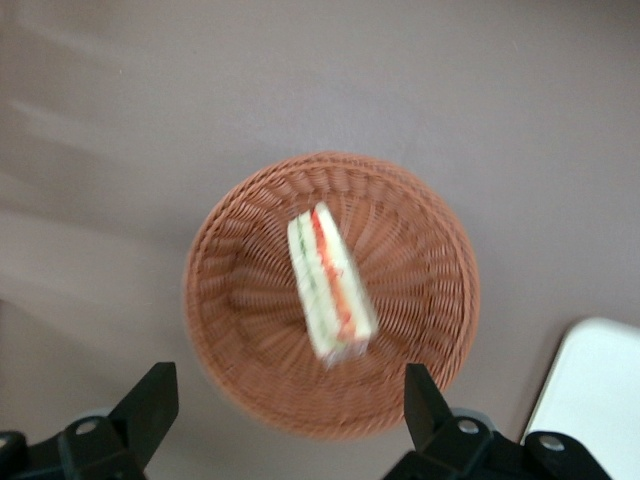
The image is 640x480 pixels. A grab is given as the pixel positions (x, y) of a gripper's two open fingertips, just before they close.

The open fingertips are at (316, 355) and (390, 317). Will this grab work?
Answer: Yes

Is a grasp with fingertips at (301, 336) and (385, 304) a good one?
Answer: Yes

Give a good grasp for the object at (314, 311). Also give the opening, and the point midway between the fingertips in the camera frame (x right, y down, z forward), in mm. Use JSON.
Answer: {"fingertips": [[304, 330], [380, 307]], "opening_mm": 69, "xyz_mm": [17, 64, 335]}

